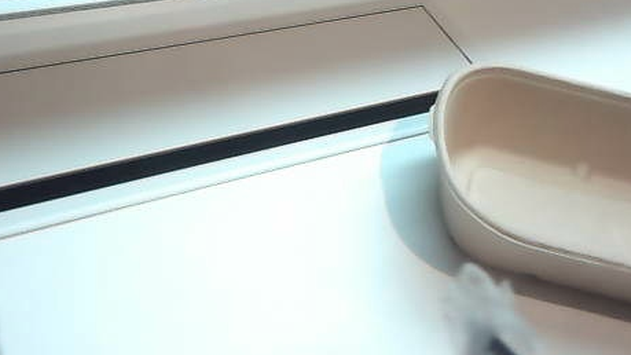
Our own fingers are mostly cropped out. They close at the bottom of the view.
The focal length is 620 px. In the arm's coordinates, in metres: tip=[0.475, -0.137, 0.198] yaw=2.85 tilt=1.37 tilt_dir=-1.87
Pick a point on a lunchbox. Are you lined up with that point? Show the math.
Lunchbox: at (576, 183)
Where the gripper would land if lowered vertically: below the picture
Error right in the picture ≈ 0.178 m
Error up in the picture ≈ 0.183 m
Picture right, in the arm's axes = (cos(yaw), sin(yaw)) = (cos(2.85), sin(2.85)) = (-0.958, 0.287)
Picture up, in the arm's axes = (-sin(yaw), cos(yaw)) = (-0.287, -0.958)
Move = error right × picture right + error up × picture up = 0.178 × (-0.958, 0.287) + 0.183 × (-0.287, -0.958) = (-0.223, -0.124) m
Target = tip + move = (0.475, -0.137) + (-0.223, -0.124) = (0.252, -0.261) m
Length of the move = √((-0.223)² + (-0.124)²) = 0.255 m
Lined up (within 0.02 m)? 0.255 ≥ 0.02, so no
